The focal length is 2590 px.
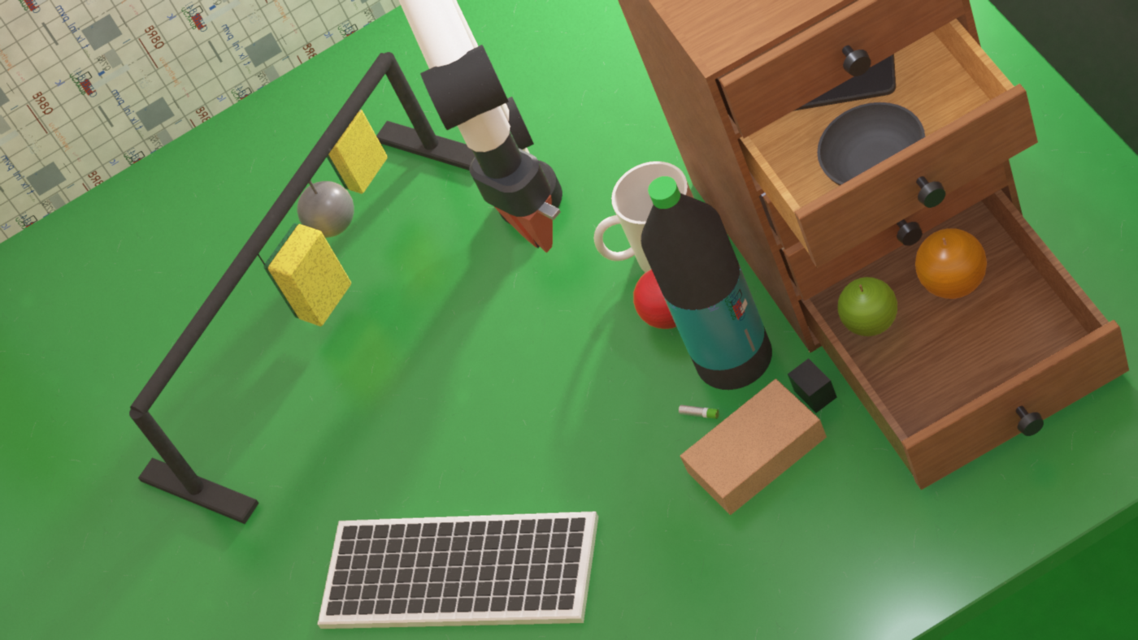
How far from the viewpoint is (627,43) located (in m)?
3.200

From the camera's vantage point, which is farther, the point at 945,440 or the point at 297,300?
the point at 297,300

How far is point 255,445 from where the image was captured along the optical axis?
300.3cm

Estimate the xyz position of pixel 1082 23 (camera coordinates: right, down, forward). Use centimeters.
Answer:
(61.9, -35.8, 312.2)

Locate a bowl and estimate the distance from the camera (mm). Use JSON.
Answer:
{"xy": [866, 139], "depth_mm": 2619}

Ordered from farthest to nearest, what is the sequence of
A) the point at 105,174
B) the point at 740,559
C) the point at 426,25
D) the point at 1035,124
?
the point at 105,174, the point at 1035,124, the point at 740,559, the point at 426,25

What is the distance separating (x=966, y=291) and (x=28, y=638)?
3.679ft

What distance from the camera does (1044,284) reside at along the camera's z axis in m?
2.802

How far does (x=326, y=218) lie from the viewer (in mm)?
3009

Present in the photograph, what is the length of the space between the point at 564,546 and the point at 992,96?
2.168ft

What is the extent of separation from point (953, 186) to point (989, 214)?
0.337 metres

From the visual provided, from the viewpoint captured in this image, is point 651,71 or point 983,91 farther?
point 651,71

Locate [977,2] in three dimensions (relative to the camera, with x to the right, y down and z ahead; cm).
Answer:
(48.5, -37.7, 307.4)

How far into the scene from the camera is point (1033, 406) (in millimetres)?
2681

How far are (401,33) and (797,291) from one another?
78.9cm

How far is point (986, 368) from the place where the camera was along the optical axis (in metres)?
2.762

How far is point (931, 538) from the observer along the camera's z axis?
8.777 feet

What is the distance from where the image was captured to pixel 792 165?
2.633 meters

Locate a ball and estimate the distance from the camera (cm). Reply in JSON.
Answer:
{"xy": [326, 208], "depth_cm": 300.7}
